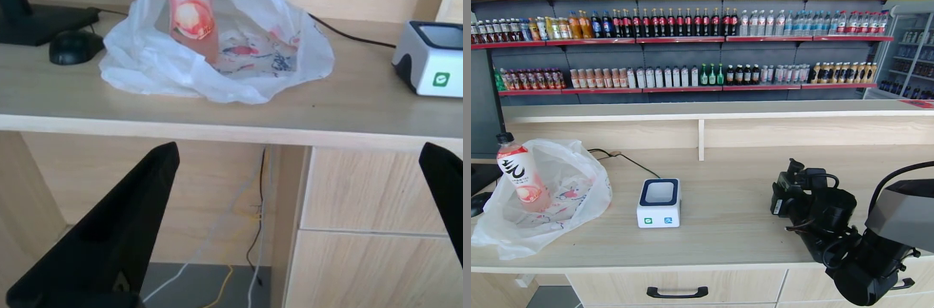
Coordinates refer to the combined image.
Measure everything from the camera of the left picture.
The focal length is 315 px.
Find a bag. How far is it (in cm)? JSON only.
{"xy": [259, 58], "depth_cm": 46.8}
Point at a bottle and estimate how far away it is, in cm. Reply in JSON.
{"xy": [193, 11], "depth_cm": 39.6}
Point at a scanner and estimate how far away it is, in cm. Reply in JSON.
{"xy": [448, 58], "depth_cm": 37.6}
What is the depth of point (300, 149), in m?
0.372
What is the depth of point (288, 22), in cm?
49.4
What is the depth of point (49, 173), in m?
0.986
